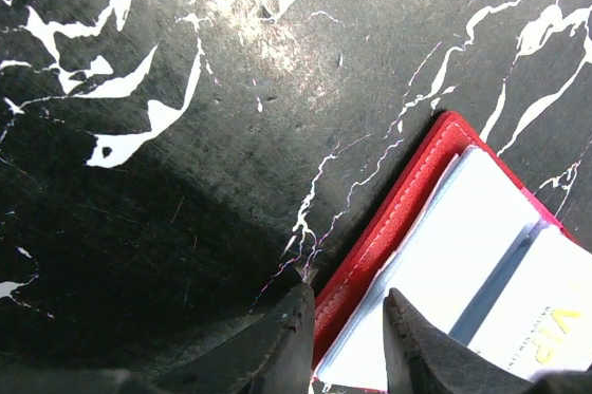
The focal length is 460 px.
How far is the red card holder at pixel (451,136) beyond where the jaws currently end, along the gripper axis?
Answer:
Approx. 3.8 cm.
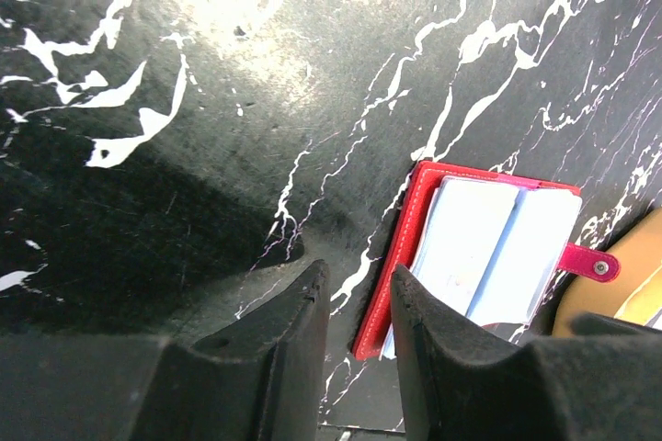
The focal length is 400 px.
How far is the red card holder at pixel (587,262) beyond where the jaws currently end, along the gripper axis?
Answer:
Approx. 7.5 cm.
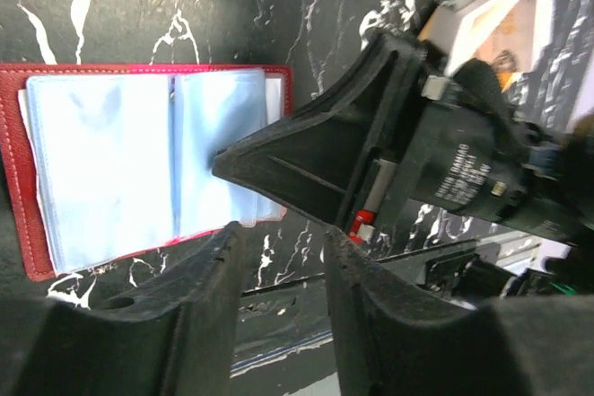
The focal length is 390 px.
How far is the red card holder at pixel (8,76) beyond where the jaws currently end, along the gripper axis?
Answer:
Approx. 5.6 cm.
